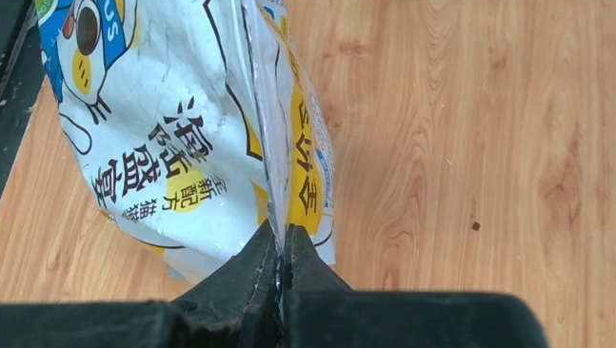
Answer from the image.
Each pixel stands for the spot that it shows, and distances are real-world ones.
Operator: How distant is point (470,53) from point (444,152)?
Robot: They're about 0.131 m apart.
Operator: Camera-to-point (378,206) range?
Robot: That's 0.414 m.
Operator: Need the farther of point (355,152) and point (216,115) from the camera.
Robot: Point (355,152) is deeper.
Operator: Measure the straight-line distance from point (216,115) to point (378,206).
Robot: 0.283 m or so.
Operator: Give the depth of point (470,53) relative to the camera.
Robot: Point (470,53) sits about 0.483 m away.
Operator: From this vantage point, how far off is point (317,27)?
Robot: I'd say 0.446 m.
